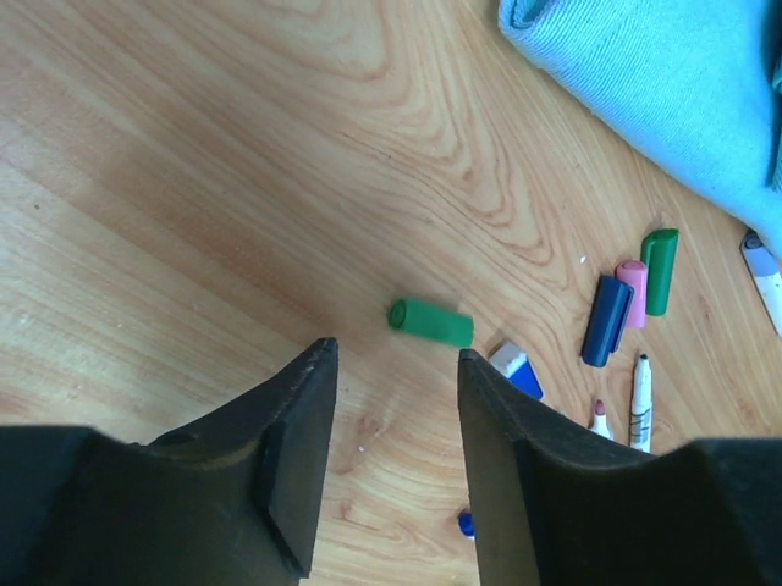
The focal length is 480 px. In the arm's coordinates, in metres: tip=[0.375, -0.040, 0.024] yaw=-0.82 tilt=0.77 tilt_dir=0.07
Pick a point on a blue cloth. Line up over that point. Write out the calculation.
Blue cloth: at (675, 72)
Where the gripper would land: (374, 341)
Offset right in the image ~ 0.091 m
Offset up in the image ~ 0.089 m
Image right, in the arm's axes = (cos(yaw), sin(yaw)) = (cos(-0.82), sin(-0.82)) = (0.682, -0.731)
Image up, in the arm's axes = (-sin(yaw), cos(yaw)) = (0.731, 0.682)
Move = offset right * image right + offset up * image up = 0.091 * (0.682, -0.731) + 0.089 * (0.731, 0.682) = (0.127, -0.006) m
New position = tip + move = (0.375, -0.040) + (0.127, -0.006) = (0.502, -0.046) m
Distance to move = sqrt(0.127**2 + (-0.006)**2) = 0.127 m
Lined up already (within 0.02 m)? 0.127 >= 0.02, so no
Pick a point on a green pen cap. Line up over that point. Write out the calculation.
Green pen cap: at (657, 249)
Where the gripper would land: (374, 341)
Offset right in the image ~ 0.139 m
Offset up in the image ~ 0.022 m
Image right, in the arm's axes = (cos(yaw), sin(yaw)) = (cos(-0.82), sin(-0.82)) = (0.682, -0.731)
Image up, in the arm's axes = (-sin(yaw), cos(yaw)) = (0.731, 0.682)
Move = offset right * image right + offset up * image up = 0.139 * (0.682, -0.731) + 0.022 * (0.731, 0.682) = (0.111, -0.087) m
New position = tip + move = (0.375, -0.040) + (0.111, -0.087) = (0.486, -0.127) m
Distance to move = sqrt(0.111**2 + (-0.087)**2) = 0.141 m
Lined up already (within 0.02 m)? 0.141 >= 0.02, so no
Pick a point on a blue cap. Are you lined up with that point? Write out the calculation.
Blue cap: at (612, 302)
Where the gripper would land: (374, 341)
Offset right in the image ~ 0.112 m
Offset up in the image ~ 0.001 m
Image right, in the arm's axes = (cos(yaw), sin(yaw)) = (cos(-0.82), sin(-0.82)) = (0.682, -0.731)
Image up, in the arm's axes = (-sin(yaw), cos(yaw)) = (0.731, 0.682)
Move = offset right * image right + offset up * image up = 0.112 * (0.682, -0.731) + 0.001 * (0.731, 0.682) = (0.077, -0.081) m
New position = tip + move = (0.375, -0.040) + (0.077, -0.081) = (0.452, -0.121) m
Distance to move = sqrt(0.077**2 + (-0.081)**2) = 0.112 m
Lined up (within 0.02 m)? 0.112 >= 0.02, so no
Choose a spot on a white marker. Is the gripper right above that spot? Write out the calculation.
White marker: at (642, 391)
Where the gripper would land: (374, 341)
Offset right in the image ~ 0.157 m
Offset up in the image ~ -0.056 m
Image right, in the arm's axes = (cos(yaw), sin(yaw)) = (cos(-0.82), sin(-0.82)) = (0.682, -0.731)
Image up, in the arm's axes = (-sin(yaw), cos(yaw)) = (0.731, 0.682)
Move = offset right * image right + offset up * image up = 0.157 * (0.682, -0.731) + (-0.056) * (0.731, 0.682) = (0.066, -0.153) m
New position = tip + move = (0.375, -0.040) + (0.066, -0.153) = (0.441, -0.193) m
Distance to move = sqrt(0.066**2 + (-0.153)**2) = 0.167 m
Lined up (within 0.02 m)? 0.167 >= 0.02, so no
